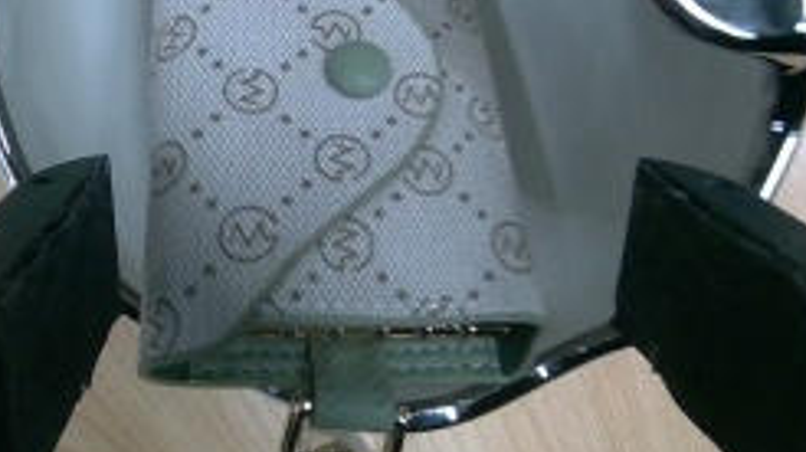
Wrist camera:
will need to grip the green snap button, how wide is it
Report lengths in meters. Return JSON.
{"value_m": 0.011}
If you stretched a string from the grey monogram-patterned pouch at (345, 289) straight to the green snap button at (358, 63), how long would it be in meters? Return JSON.
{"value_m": 0.036}
